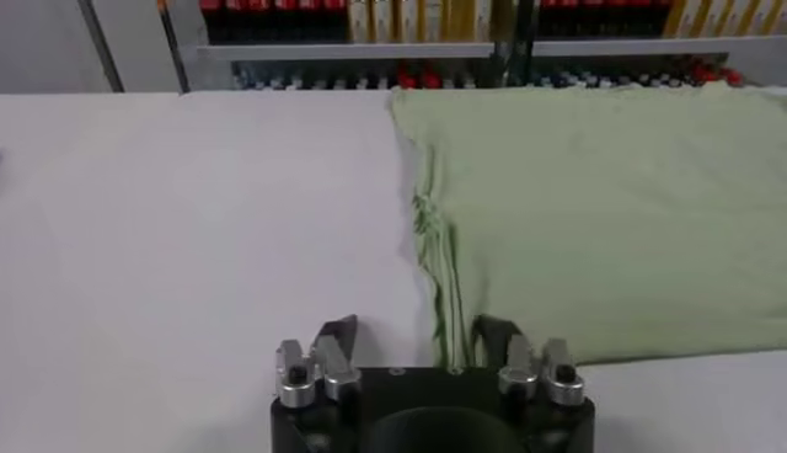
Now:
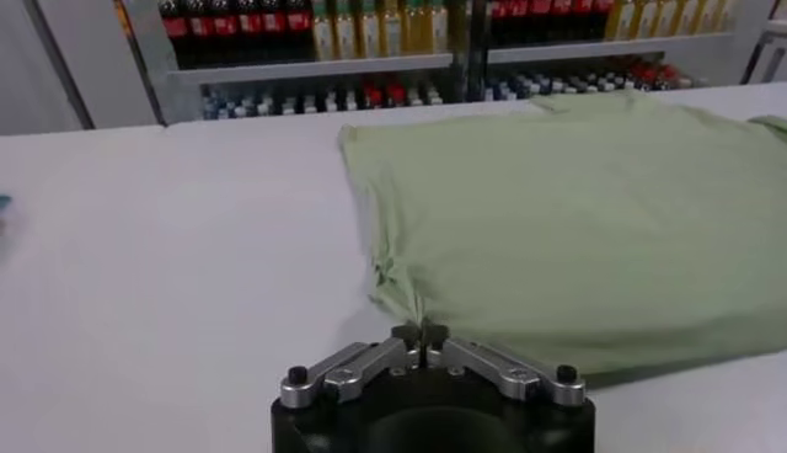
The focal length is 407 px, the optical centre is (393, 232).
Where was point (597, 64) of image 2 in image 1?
[651, 64]
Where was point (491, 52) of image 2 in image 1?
[536, 43]
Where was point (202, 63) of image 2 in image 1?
[233, 39]
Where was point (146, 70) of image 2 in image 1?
[176, 43]
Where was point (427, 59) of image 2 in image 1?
[466, 48]
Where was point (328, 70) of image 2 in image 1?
[362, 54]
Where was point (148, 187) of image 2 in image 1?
[150, 158]
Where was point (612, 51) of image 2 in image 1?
[670, 49]
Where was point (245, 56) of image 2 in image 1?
[277, 33]
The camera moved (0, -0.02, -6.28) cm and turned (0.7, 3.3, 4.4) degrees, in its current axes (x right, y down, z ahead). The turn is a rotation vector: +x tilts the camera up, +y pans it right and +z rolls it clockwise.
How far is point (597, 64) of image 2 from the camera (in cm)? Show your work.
Same point in image 1: (651, 64)
Lens distortion: small
Corrected for the turn = (651, 64) rotated by (-0.7, -3.3, -4.4) degrees = (605, 58)
Shift in x = 605 − 597 = 8 px, too small to triangulate
Depth ≈ 161.0 cm
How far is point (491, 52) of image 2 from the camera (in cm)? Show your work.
Same point in image 1: (536, 43)
Lens distortion: small
Corrected for the turn = (536, 43) rotated by (-0.7, -3.3, -4.4) degrees = (495, 43)
Shift in y = 43 − 52 = -9 px, too small to triangulate
Depth ≈ 129.7 cm
